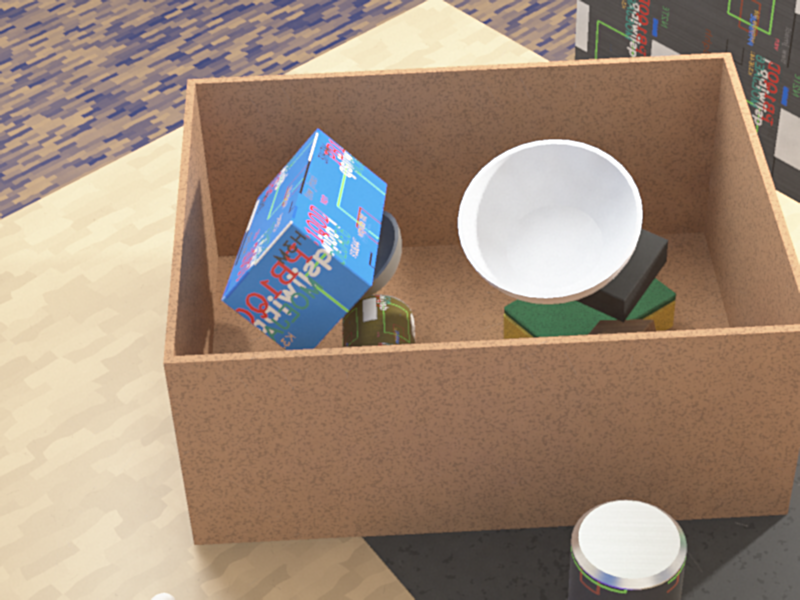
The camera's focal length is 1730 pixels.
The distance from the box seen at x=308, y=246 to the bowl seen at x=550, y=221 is 20.3 centimeters.
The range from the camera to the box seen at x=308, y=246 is 106.4 centimeters.
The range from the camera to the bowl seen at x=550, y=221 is 118.7 centimeters.
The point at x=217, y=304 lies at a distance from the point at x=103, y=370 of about 10.4 centimeters.
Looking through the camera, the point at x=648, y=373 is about 106.8 centimeters away.
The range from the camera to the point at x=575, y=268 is 116.6 centimeters.
